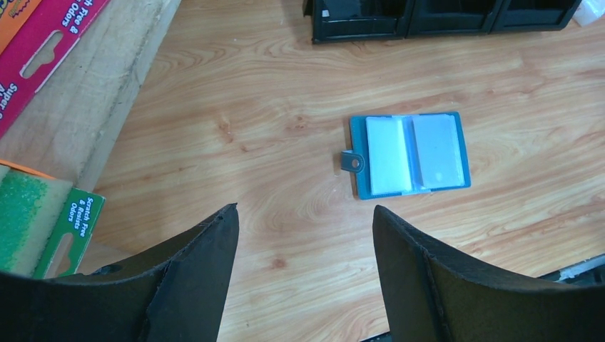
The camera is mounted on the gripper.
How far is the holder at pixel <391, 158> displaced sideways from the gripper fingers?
right: 4.1 inches
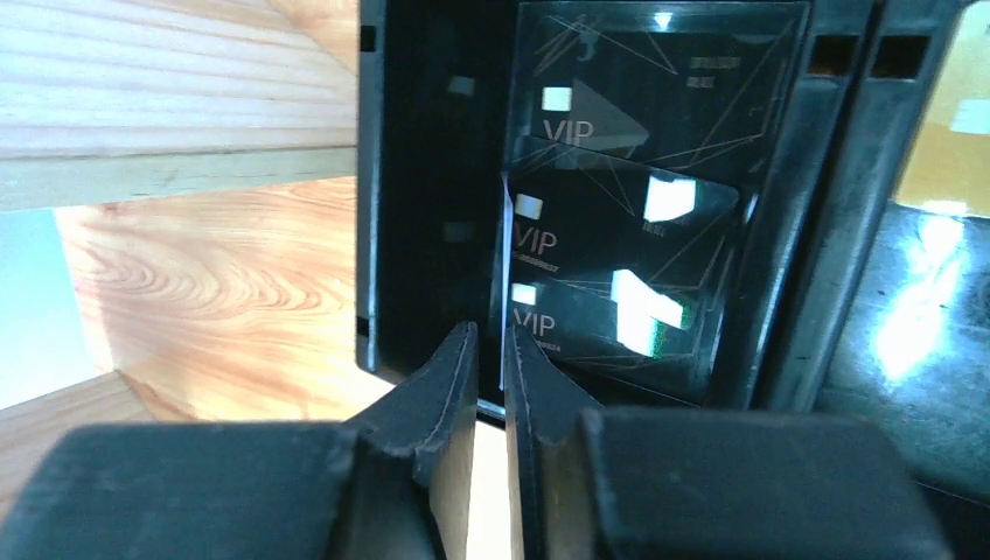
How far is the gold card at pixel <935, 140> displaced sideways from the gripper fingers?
right: 5.2 inches
